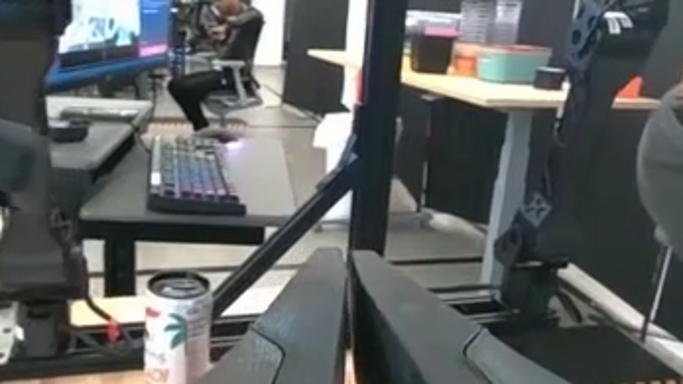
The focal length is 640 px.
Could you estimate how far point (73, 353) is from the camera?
2.201 ft

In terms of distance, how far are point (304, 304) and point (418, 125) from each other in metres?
3.73

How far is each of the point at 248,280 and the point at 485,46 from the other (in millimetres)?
2249

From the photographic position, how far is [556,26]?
2.98 metres

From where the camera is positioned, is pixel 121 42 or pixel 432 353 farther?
pixel 121 42

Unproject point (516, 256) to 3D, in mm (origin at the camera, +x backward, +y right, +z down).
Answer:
(-849, 224, 83)

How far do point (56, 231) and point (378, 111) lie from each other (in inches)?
14.03

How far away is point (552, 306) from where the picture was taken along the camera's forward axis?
876mm

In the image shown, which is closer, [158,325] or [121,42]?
[158,325]

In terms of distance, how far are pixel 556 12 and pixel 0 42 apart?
289.1 centimetres

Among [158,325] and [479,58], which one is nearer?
[158,325]

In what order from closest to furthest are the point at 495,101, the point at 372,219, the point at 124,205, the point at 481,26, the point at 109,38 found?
the point at 372,219
the point at 124,205
the point at 109,38
the point at 495,101
the point at 481,26

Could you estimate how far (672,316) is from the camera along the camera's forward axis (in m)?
2.65

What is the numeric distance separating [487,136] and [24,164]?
3229 millimetres

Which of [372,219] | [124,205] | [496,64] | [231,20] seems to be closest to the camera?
[372,219]

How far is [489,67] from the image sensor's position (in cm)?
254.3

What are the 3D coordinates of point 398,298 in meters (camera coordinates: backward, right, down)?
(-0.085, 0.007, 0.014)

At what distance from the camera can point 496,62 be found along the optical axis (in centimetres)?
251.7

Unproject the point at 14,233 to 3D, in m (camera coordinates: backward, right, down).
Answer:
(-0.594, -0.317, 0.040)

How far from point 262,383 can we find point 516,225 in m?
0.81

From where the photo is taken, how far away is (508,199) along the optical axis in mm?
2586

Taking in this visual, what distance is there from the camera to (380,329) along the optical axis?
82 mm

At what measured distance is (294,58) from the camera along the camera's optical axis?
521.3cm
